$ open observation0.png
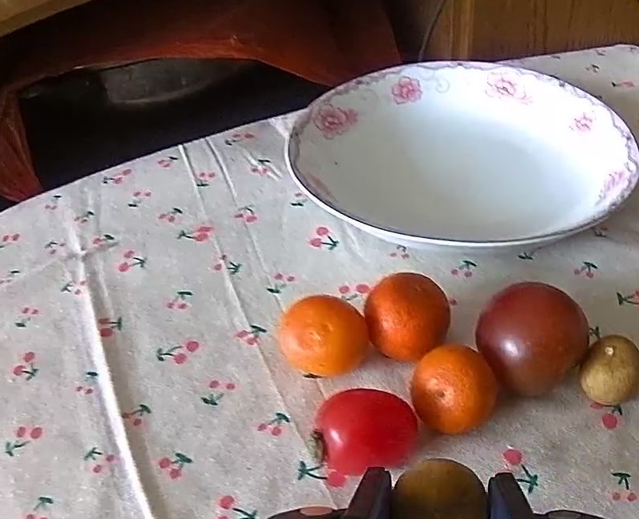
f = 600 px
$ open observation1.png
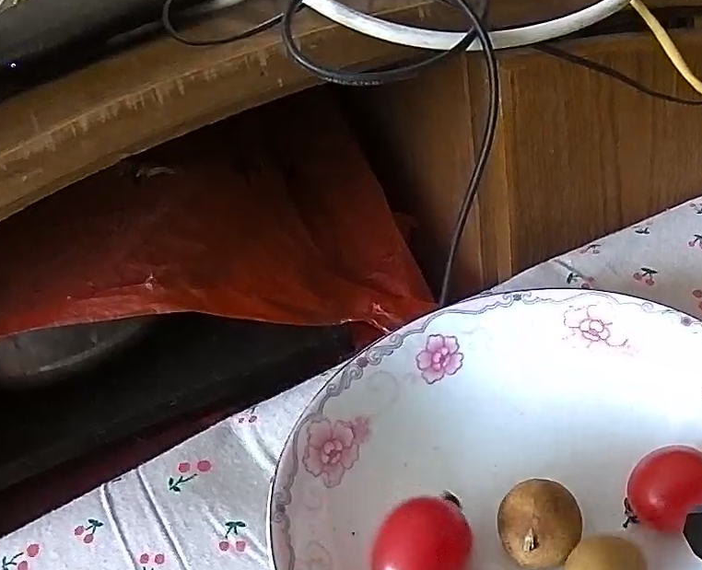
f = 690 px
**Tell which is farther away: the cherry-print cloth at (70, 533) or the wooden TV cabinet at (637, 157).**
The wooden TV cabinet.

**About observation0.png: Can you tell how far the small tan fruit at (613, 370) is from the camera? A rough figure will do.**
193 millimetres.

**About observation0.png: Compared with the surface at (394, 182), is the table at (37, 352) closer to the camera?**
Yes.

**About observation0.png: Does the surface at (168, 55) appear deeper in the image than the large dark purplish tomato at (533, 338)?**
Yes.

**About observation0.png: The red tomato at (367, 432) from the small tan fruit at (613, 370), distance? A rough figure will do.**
93 millimetres.

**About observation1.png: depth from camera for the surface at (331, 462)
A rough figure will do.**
232 millimetres.

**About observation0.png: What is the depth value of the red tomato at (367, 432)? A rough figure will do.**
184 millimetres.

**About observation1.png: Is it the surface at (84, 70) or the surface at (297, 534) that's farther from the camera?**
The surface at (84, 70).

